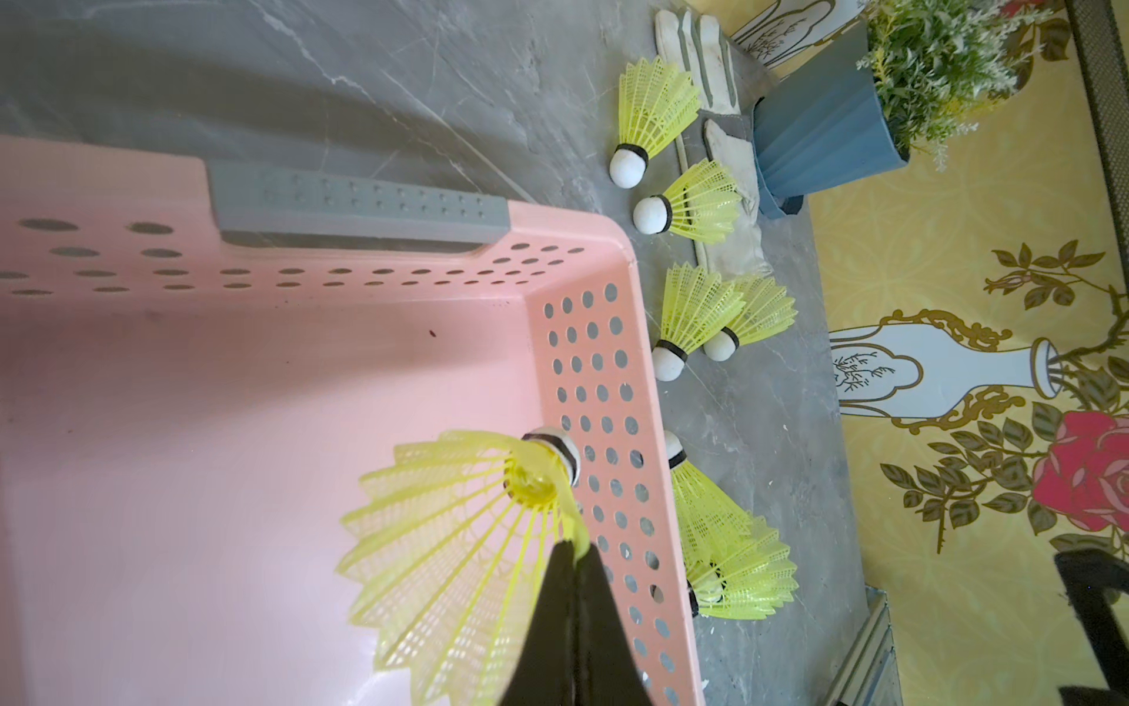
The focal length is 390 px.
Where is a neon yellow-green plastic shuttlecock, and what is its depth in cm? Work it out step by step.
Location: (691, 209)
Edges: (672, 184), (711, 243)
Span in the image = √((711 - 672)² + (243 - 184)²) = 71 px
Actual span ≈ 5.5 cm
Distance from the camera = focal length · actual span / span in the image = 390 · 5.5 / 71 = 30.2 cm
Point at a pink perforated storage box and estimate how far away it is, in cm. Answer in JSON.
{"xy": [217, 376], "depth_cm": 14.5}
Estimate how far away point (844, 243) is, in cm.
59.7
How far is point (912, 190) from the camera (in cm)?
53.4
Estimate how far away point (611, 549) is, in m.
0.207
